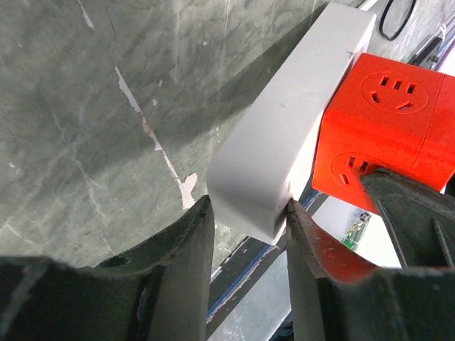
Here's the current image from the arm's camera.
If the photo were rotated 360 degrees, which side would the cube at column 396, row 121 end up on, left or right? right
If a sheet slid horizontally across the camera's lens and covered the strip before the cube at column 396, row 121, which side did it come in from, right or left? left
